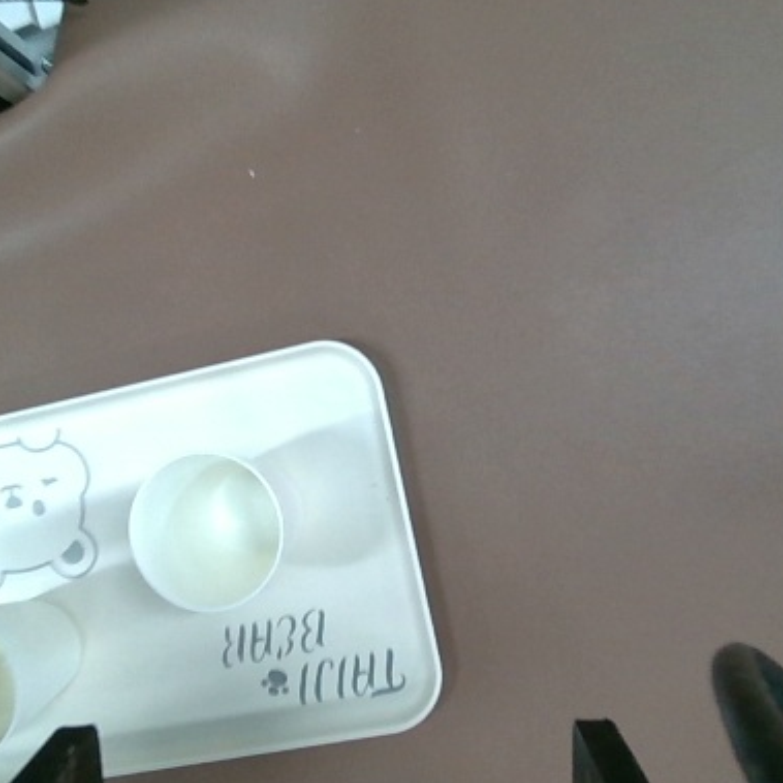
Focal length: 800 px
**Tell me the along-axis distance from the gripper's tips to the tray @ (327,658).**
about 0.28 metres

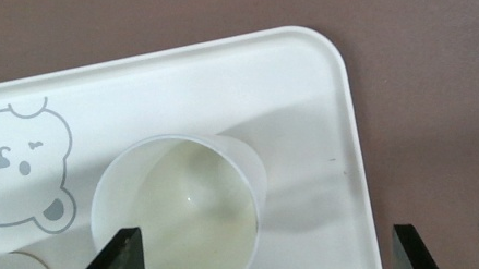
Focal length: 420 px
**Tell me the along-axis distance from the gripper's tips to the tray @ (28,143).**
about 0.12 metres

